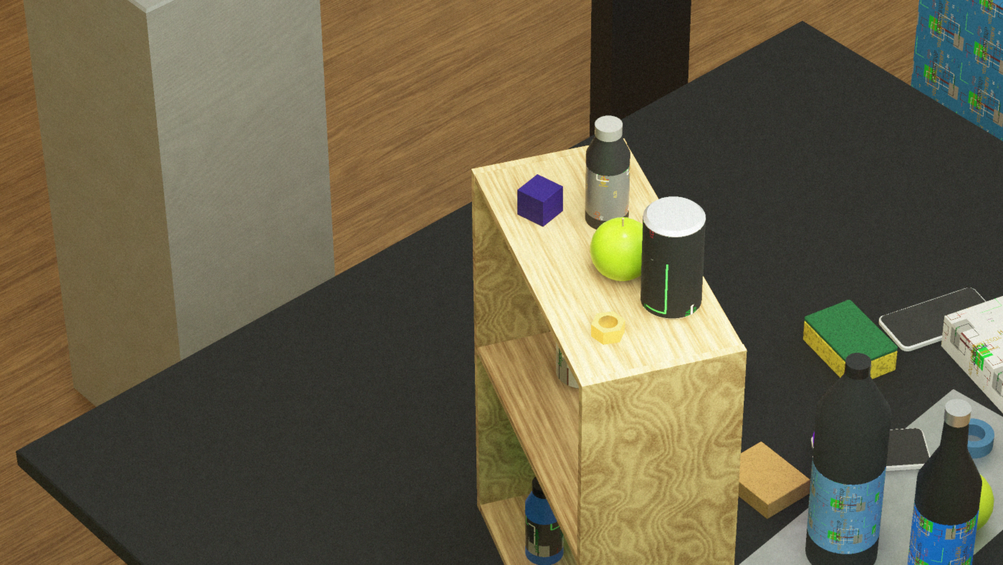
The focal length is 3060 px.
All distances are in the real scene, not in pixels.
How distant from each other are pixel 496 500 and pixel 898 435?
526mm

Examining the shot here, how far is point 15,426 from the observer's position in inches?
200.08

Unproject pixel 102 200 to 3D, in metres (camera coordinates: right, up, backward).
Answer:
(-0.617, 0.127, -4.737)

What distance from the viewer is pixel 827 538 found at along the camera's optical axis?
3.685 m

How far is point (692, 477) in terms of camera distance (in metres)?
3.333

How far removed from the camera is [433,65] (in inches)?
230.48

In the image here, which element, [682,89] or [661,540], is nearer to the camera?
[661,540]

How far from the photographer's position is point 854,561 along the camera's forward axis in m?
3.703

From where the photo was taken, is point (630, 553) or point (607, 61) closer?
point (630, 553)

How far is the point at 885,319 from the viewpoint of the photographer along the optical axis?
4.075 meters

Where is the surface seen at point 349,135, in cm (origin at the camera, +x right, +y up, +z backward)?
(-28.3, 27.2, -568.6)

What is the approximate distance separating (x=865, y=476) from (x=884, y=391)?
38.1 centimetres

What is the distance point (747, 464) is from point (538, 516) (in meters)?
0.315

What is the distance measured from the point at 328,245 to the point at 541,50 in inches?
44.76

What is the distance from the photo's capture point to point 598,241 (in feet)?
10.813

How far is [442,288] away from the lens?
414.3 cm

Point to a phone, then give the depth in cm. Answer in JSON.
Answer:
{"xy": [926, 319], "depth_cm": 407.4}

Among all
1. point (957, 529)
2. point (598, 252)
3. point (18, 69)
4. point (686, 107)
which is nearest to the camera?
point (598, 252)
